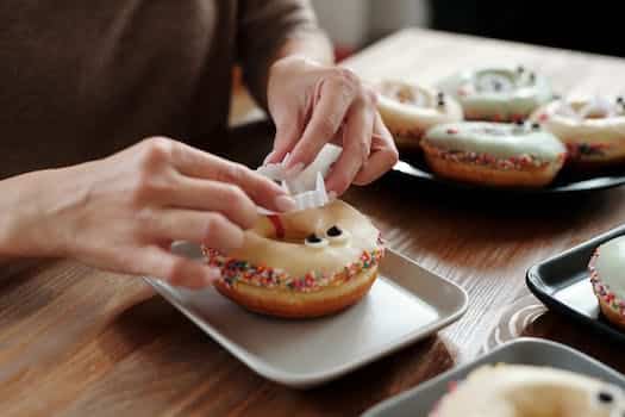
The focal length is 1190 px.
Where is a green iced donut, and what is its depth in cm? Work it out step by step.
Pixel: (498, 93)
Edge pixels: (438, 86), (551, 94)
Size in pixels = √((551 − 438)² + (94 − 86)²) = 113 px
Real size ≈ 8.5 cm
Distance from the camera = focal length × real size / size in pixels = 1190 × 8.5 / 113 = 89.5 cm
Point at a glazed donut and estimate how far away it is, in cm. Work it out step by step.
Pixel: (301, 262)
Edge pixels: (216, 284), (380, 243)
Size in pixels = √((380 − 216)² + (284 − 243)²) = 169 px
Real size ≈ 8.8 cm
Distance from the camera = focal length × real size / size in pixels = 1190 × 8.8 / 169 = 62.0 cm
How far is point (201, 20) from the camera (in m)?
0.90
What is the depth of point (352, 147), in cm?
69.7
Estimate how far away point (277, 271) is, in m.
0.61
